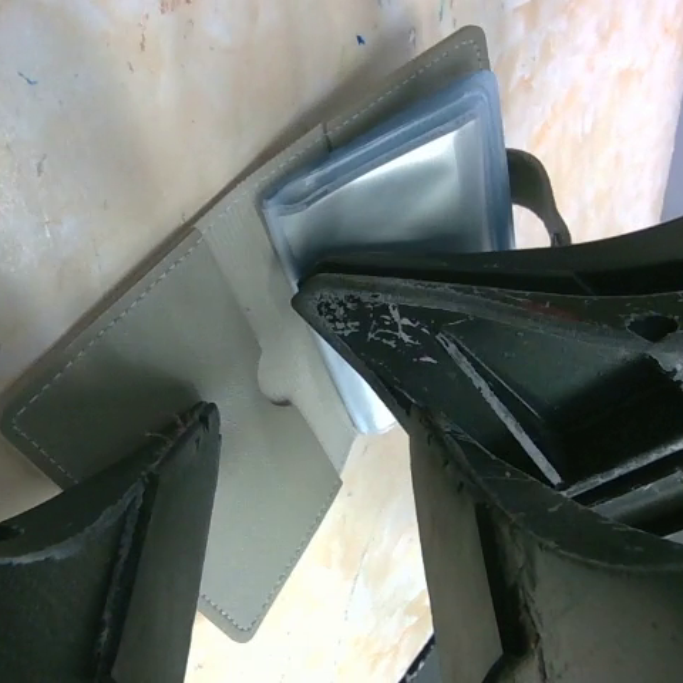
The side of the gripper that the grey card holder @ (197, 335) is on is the left.
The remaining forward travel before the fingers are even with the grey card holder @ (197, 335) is 1.4 cm.
